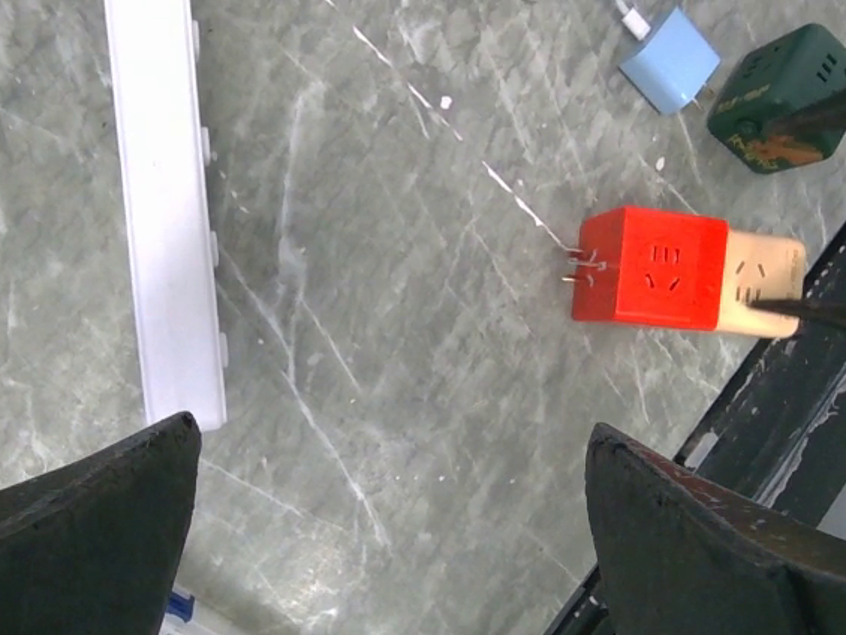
Q: Taking x to grow rightward, would the offset dx = x_centre - x_object for the beige cube socket at (762, 255) be negative or positive?
A: Negative
Q: Suppose someone rolled the beige cube socket at (762, 255) directly at the white power strip at (153, 36). Would it head toward the right or left of the photo?
A: Left
Q: First claim: the white power strip at (153, 36) is closer to the camera than the beige cube socket at (762, 255). Second claim: the beige cube socket at (762, 255) is closer to the camera than the white power strip at (153, 36). Which should be accepted, the first claim or the second claim?
A: The first claim
Q: If a lamp at the camera lit two equally pale objects, which would get more light, the beige cube socket at (762, 255) or the white power strip at (153, 36)?
A: The white power strip
